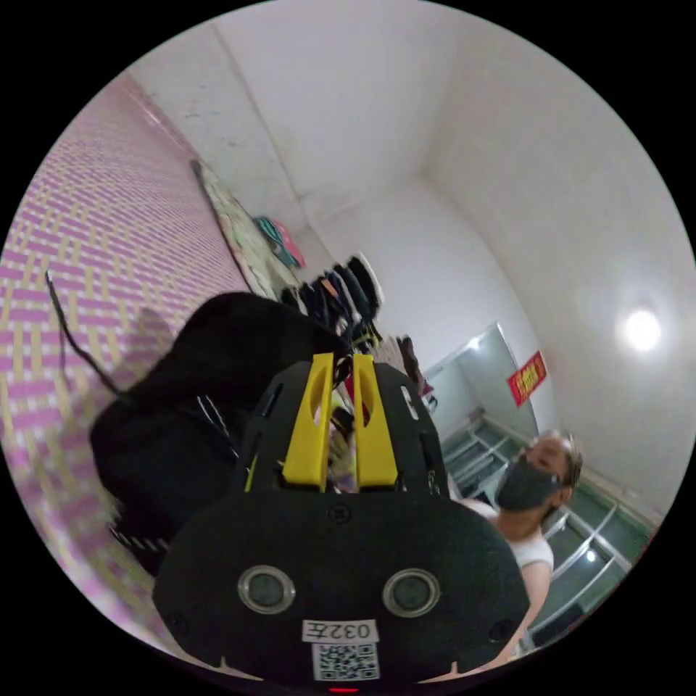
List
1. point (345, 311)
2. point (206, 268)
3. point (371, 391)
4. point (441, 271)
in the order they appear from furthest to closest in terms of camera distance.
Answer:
1. point (441, 271)
2. point (345, 311)
3. point (206, 268)
4. point (371, 391)

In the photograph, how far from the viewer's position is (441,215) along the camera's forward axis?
1676 millimetres

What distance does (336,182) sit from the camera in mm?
1400

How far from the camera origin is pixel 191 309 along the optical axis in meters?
0.301

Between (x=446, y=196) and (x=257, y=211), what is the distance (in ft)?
6.172

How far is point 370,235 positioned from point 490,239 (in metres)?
1.281

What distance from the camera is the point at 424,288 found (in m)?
1.765

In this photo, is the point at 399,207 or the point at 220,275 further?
the point at 399,207

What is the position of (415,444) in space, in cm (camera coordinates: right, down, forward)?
(2.5, 3.4, 7.2)

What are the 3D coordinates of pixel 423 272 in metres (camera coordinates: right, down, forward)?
(0.674, -0.781, 1.749)

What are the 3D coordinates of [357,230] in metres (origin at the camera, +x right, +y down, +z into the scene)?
(0.067, -1.193, 1.743)

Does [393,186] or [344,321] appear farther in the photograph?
[393,186]

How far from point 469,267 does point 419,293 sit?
24.66 inches

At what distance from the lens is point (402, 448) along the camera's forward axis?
7.0cm

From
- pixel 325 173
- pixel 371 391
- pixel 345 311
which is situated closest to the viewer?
pixel 371 391

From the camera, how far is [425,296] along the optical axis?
177.3cm

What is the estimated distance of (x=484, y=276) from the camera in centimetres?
171.4

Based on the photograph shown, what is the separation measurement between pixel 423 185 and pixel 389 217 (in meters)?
0.609

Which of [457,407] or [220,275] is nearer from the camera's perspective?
[220,275]

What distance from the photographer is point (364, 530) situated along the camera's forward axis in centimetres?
4.2

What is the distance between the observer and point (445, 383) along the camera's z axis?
10.938 ft

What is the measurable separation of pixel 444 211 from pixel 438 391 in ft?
9.093

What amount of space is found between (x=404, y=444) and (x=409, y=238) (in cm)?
208.4
